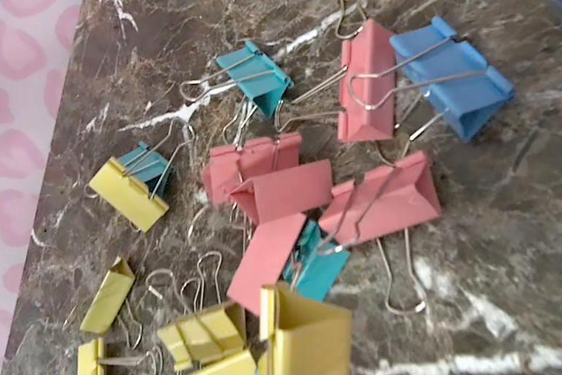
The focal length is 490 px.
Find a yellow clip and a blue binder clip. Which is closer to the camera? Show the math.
Yellow clip: pixel (119, 188), depth ≈ 33.4 cm
Blue binder clip: pixel (466, 90), depth ≈ 19.6 cm
Comparison: 19.6 < 33.4
Closer: blue binder clip
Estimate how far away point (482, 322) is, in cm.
18.7
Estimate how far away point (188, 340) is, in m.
0.28
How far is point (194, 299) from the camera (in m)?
0.31
